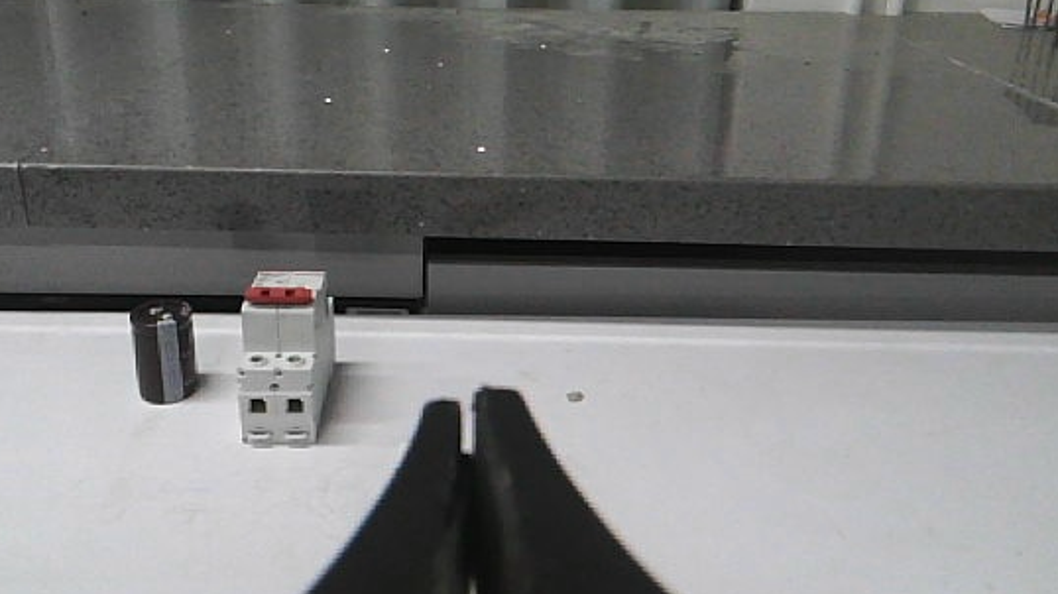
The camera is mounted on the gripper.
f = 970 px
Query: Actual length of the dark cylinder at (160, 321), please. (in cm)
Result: 5.1 cm.
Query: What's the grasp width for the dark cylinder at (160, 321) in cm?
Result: 2.8 cm.
